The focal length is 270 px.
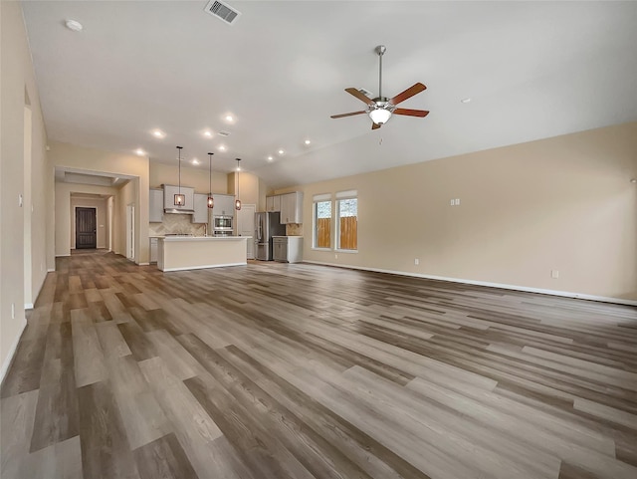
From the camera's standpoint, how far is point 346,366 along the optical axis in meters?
2.20

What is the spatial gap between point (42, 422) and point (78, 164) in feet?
26.4

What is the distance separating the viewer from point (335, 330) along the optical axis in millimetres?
3031

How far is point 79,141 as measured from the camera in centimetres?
687

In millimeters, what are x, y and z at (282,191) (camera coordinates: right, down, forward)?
(-1443, -1898, 10812)

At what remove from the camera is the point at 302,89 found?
13.9 ft

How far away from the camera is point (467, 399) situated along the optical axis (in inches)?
70.6

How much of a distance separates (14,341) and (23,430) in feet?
4.87

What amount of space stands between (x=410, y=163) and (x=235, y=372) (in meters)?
6.46

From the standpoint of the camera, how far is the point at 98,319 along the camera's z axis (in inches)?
130

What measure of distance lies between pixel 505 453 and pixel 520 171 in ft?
18.2

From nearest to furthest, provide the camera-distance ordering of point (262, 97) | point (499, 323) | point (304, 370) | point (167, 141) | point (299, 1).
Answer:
1. point (304, 370)
2. point (299, 1)
3. point (499, 323)
4. point (262, 97)
5. point (167, 141)

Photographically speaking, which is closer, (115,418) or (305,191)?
(115,418)

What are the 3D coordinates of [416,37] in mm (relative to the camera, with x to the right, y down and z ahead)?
(1110, -2288, 3082)

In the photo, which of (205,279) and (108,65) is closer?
(108,65)

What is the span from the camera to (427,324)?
3262 mm

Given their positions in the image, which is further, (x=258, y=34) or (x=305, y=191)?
(x=305, y=191)

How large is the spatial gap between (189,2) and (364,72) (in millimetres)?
2193

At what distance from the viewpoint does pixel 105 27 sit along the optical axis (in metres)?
3.01

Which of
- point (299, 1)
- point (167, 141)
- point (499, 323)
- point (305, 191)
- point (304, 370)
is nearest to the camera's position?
point (304, 370)

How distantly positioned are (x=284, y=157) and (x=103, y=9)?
5822 mm

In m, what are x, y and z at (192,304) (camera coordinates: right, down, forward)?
(-1.86, 0.95, 4.02)

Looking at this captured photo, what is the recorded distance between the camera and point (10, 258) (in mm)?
2283
